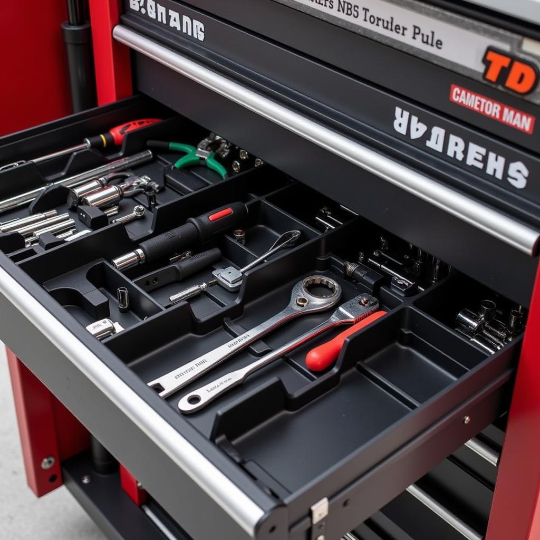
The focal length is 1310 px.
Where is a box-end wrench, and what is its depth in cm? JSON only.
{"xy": [240, 375], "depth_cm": 131.7}
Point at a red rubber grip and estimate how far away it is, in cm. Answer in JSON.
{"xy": [336, 345], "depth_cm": 134.6}
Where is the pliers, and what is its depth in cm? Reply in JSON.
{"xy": [198, 153], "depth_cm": 164.0}
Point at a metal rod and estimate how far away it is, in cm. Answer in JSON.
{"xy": [42, 224], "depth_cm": 151.7}
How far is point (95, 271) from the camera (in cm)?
144.9
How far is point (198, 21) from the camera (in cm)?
152.5
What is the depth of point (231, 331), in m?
1.398
